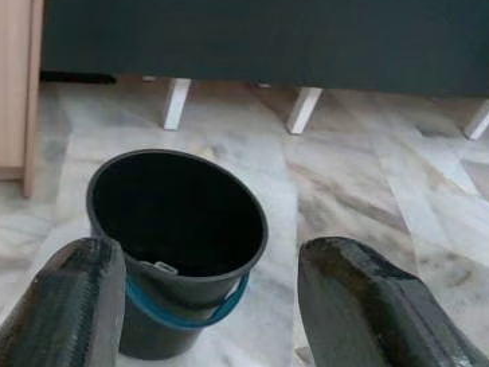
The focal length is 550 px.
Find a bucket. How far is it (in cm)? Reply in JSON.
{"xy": [165, 196], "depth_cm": 96.9}
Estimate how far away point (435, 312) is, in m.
0.07
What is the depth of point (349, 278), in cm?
8.2
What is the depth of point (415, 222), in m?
1.38
